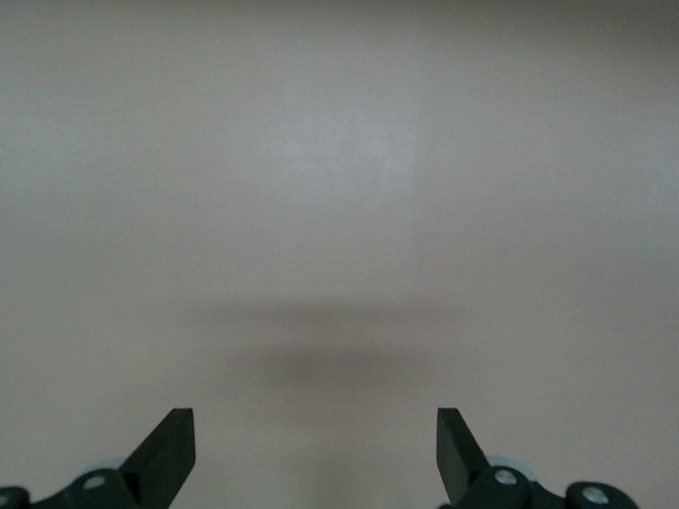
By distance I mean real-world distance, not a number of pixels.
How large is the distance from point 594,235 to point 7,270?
2.866 feet

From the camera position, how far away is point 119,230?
600mm

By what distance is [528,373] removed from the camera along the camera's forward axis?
24.88 inches

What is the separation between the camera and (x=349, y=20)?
1.864 feet

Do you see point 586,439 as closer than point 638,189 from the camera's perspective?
No

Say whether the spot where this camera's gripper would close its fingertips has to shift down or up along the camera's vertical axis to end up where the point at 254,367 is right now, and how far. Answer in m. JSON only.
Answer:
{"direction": "down", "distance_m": 0.103}

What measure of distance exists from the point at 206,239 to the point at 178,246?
1.68 inches

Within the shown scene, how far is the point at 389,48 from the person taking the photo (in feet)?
1.881

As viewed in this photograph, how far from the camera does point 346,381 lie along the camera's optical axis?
0.631 m

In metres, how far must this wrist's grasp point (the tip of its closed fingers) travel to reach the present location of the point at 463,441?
0.063

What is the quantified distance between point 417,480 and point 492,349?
243 millimetres

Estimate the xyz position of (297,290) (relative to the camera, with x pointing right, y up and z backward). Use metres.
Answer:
(-0.067, -0.046, -0.613)

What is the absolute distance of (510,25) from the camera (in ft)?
1.875

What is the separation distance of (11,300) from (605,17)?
0.953 m

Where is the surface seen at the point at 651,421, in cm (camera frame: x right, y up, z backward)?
(48.8, -25.6, -64.4)

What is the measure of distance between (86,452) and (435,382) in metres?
0.557

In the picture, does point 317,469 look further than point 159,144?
Yes

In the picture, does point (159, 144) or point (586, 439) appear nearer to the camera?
point (159, 144)

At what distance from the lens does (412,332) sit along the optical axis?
62.3 cm

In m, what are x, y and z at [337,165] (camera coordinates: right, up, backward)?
(-0.007, 0.134, -0.592)

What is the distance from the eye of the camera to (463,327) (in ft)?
2.042

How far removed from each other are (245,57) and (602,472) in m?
0.836

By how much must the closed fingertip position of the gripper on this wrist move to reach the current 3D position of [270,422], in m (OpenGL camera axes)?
(-0.103, -0.192, -0.472)

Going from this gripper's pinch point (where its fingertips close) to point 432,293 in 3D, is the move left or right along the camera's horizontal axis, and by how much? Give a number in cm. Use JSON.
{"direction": "right", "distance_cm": 14.4}

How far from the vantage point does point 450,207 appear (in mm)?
601
